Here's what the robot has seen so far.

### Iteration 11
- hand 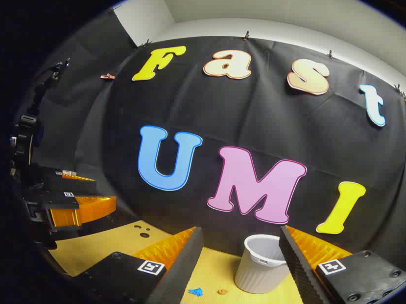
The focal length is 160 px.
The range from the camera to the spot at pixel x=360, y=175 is 413 millimeters.
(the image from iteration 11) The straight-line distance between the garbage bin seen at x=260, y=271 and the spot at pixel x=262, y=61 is 901 millimeters.
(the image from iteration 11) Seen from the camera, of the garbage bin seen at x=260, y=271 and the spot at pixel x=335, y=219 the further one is the spot at pixel x=335, y=219.

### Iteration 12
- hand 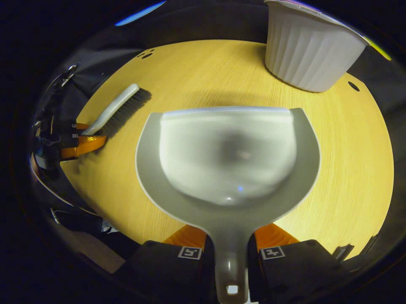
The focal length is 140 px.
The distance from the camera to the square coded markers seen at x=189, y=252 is 65 millimeters.
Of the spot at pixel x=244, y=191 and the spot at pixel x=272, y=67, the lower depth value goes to the spot at pixel x=244, y=191.

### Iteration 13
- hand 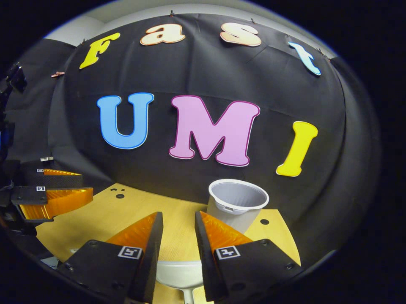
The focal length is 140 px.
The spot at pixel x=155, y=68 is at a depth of 419 millimeters.
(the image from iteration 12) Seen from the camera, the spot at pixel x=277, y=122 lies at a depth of 156 millimeters.
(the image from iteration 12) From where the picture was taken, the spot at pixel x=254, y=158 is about 158 millimeters away.
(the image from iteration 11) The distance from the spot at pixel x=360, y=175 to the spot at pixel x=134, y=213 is 1170 millimeters.
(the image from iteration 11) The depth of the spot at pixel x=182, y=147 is 675 millimeters.
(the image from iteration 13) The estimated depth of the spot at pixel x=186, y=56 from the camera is 393 millimeters.
